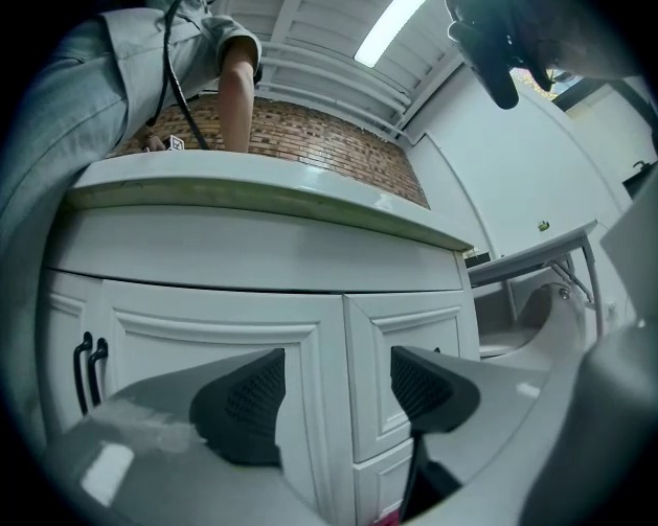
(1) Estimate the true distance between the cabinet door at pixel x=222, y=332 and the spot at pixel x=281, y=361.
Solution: Around 8.0 cm, point to point.
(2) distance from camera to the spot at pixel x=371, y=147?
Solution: Roughly 121.7 cm from the viewpoint.
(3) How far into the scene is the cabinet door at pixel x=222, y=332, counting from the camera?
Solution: That's 12.3 cm.
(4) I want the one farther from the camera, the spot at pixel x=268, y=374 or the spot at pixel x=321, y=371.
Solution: the spot at pixel x=321, y=371
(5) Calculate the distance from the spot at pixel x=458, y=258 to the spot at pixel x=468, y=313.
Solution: The distance is about 12.5 cm.
